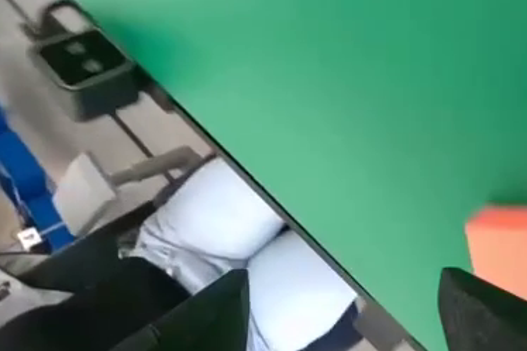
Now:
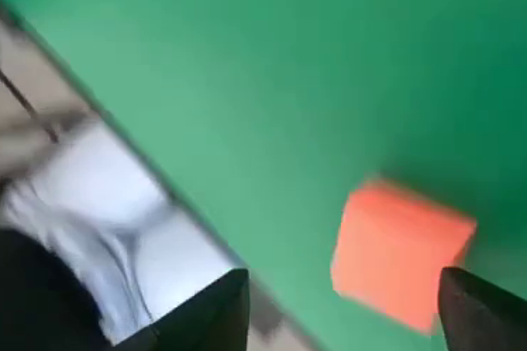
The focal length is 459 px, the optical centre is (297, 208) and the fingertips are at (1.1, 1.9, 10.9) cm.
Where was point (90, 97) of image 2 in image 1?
[221, 150]
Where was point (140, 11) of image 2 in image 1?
[268, 80]
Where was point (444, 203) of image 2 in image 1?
out of view
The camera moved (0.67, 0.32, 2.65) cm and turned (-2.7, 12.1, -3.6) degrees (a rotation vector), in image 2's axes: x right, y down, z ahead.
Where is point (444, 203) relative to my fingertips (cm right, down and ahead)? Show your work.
Same point in image 1: out of view, so can't triangulate
Depth ≈ 12.4 cm
Right of the camera = (x - centre x) · depth / focal length = (444 - 297) · 12.4 / 459 = 4.0 cm
Down from the camera = (y - centre y) · depth / focal length = (203 - 208) · 12.4 / 459 = -0.1 cm
From the fingertips = (right, down, depth) - fingertips = (4.0, -0.1, 12.4) - (1.1, 1.9, 10.9) = (2.9, -2.0, 1.5) cm
Between the fingers? no
